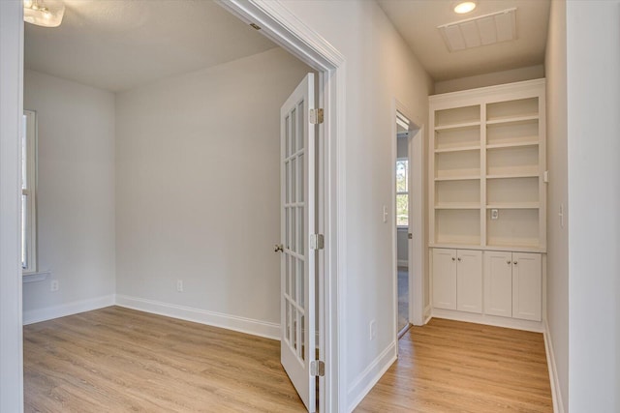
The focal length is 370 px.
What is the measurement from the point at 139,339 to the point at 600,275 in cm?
351

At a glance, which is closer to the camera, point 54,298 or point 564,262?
point 564,262

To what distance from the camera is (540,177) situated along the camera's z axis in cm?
366

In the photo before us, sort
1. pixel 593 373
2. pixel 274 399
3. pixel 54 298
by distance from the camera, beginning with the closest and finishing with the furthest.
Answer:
pixel 593 373
pixel 274 399
pixel 54 298

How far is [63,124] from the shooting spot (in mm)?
4211

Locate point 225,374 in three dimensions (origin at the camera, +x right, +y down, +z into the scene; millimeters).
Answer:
(-620, 1233, 2697)

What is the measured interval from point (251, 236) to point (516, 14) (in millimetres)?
2901

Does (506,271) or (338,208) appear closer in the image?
(338,208)

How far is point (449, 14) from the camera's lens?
2.87m

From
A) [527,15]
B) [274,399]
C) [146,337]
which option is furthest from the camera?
[146,337]

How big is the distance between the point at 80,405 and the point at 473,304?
11.7ft

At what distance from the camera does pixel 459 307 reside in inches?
157

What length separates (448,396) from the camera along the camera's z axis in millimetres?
2381

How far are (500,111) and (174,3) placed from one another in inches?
135

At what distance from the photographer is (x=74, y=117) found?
4309mm

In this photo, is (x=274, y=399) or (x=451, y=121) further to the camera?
(x=451, y=121)

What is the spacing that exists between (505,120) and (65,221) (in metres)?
4.98

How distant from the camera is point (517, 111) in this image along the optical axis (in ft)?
13.1

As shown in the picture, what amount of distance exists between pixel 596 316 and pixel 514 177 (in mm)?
2453

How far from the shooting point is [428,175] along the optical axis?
411 cm

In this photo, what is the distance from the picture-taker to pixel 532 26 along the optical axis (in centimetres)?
307

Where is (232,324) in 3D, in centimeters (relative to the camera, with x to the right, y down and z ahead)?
(-77, 117, 366)

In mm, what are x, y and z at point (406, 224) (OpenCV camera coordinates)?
(2050, 391, 7840)
